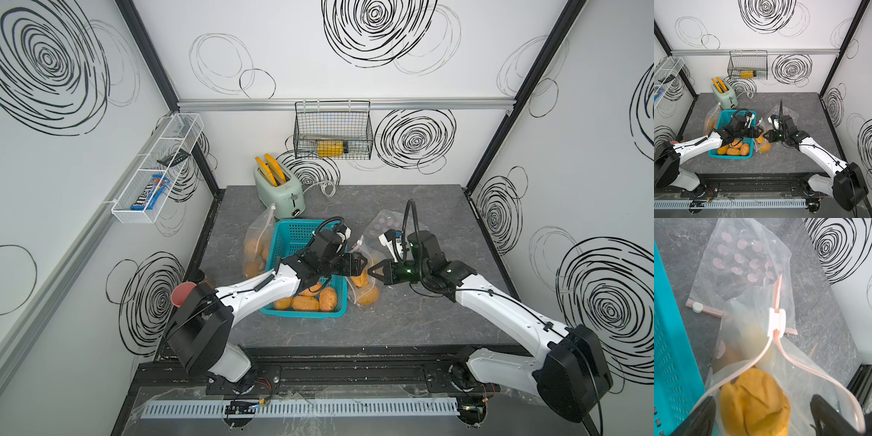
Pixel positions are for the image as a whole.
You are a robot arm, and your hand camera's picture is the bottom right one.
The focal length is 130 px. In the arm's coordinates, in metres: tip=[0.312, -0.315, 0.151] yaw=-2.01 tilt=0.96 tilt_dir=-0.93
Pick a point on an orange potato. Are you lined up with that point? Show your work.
Orange potato: pixel (754, 405)
Going straight down, the gripper lands at: (755, 401)
Error right in the picture: about 0.000 m
Error up in the picture: about -0.003 m
Picture right, in the arm's axes = (cos(yaw), sin(yaw)) = (cos(-2.01), sin(-2.01)) = (-0.425, -0.905)
Picture up, in the arm's axes = (-sin(yaw), cos(yaw)) = (0.905, -0.425)
Move = error right * picture right + error up * picture up = 0.000 * (-0.425, -0.905) + (-0.003) * (0.905, -0.425) = (-0.003, 0.001) m
Goal = tip + move = (0.312, -0.315) + (-0.003, 0.001) = (0.309, -0.314) m
Length of the move = sqrt((-0.003)^2 + 0.001^2) = 0.003 m
Lined up (within 0.02 m)? 0.003 < 0.02, so yes
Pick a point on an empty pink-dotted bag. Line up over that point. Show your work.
Empty pink-dotted bag: pixel (739, 267)
Going straight down, the gripper lands at: (755, 401)
Error right in the picture: about 0.026 m (as if seen from straight overhead; perspective puts the point's pixel left of the landing spot)
Error up in the picture: about 0.249 m
Picture right, in the arm's axes = (cos(yaw), sin(yaw)) = (cos(-2.01), sin(-2.01)) = (-0.425, -0.905)
Picture up, in the arm's axes = (-sin(yaw), cos(yaw)) = (0.905, -0.425)
Move = error right * picture right + error up * picture up = 0.026 * (-0.425, -0.905) + 0.249 * (0.905, -0.425) = (0.214, -0.129) m
Goal = tip + move = (0.312, -0.315) + (0.214, -0.129) = (0.526, -0.444) m
Length of the move = sqrt(0.214^2 + (-0.129)^2) = 0.250 m
Lined up to begin with (within 0.02 m)? 0.250 >= 0.02, so no
